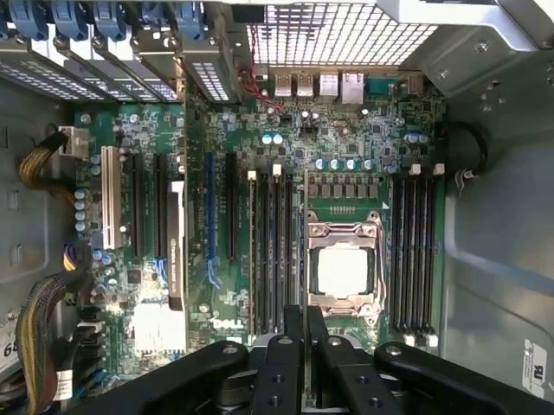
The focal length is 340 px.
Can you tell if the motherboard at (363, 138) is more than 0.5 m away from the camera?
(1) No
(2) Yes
(1)
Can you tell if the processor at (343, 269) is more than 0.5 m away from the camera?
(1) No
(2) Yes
(1)
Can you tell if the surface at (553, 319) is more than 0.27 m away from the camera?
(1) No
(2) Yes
(1)
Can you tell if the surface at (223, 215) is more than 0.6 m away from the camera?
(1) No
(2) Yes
(1)
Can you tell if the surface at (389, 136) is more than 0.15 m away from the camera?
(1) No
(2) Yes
(2)
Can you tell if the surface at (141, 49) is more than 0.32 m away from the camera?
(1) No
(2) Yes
(1)
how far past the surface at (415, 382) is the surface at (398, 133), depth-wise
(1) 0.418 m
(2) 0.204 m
(2)
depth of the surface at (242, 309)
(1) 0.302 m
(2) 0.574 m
(1)
